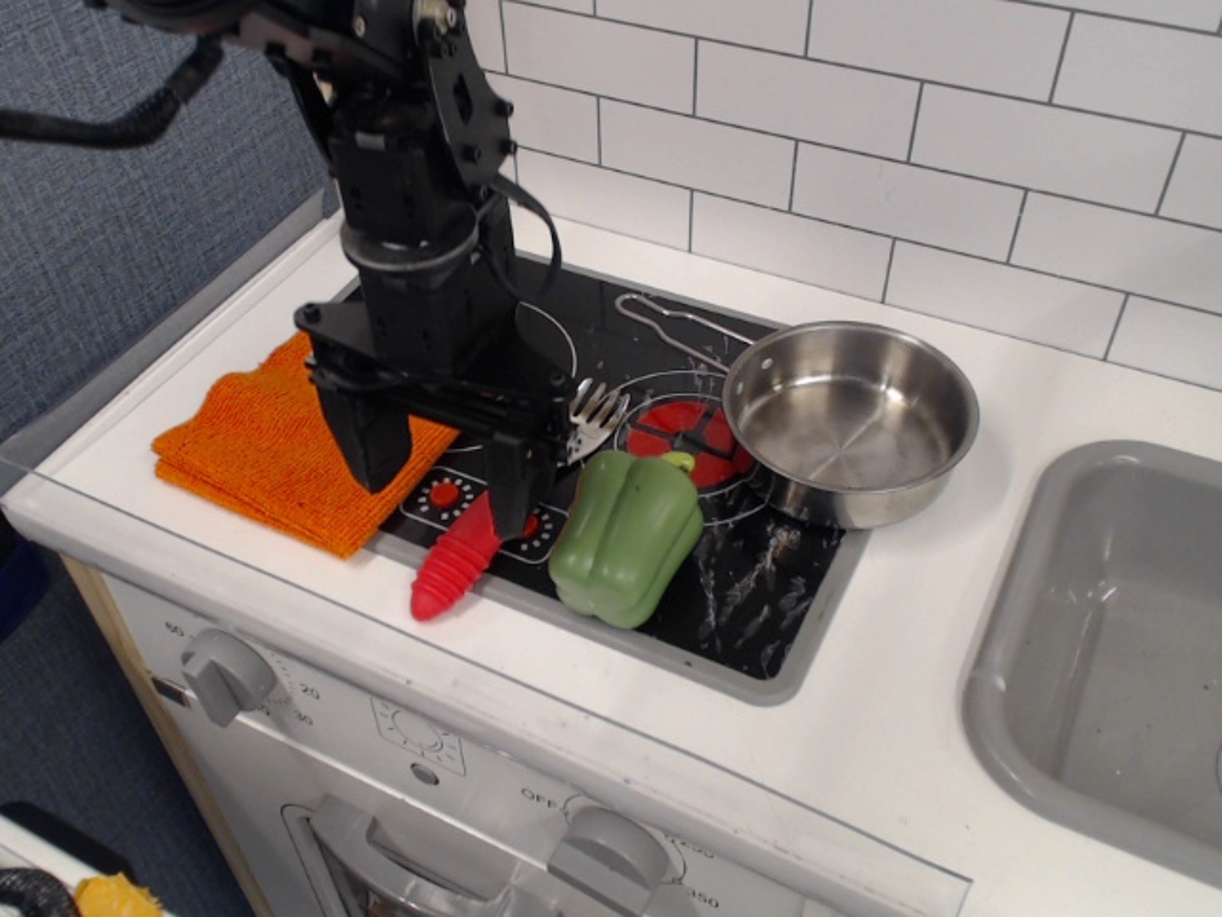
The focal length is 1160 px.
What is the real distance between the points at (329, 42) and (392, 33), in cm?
2.2
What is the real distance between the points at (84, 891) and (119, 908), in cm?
1.0
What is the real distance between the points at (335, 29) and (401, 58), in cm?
2.8
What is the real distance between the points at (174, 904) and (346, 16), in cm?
20.7
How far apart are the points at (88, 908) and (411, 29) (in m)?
0.221
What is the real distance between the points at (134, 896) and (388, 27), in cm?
21.1
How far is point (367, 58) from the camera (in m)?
0.272
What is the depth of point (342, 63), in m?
0.285
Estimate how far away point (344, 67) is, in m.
0.290
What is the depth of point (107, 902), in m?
0.268
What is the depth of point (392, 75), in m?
0.290
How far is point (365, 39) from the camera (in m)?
0.267
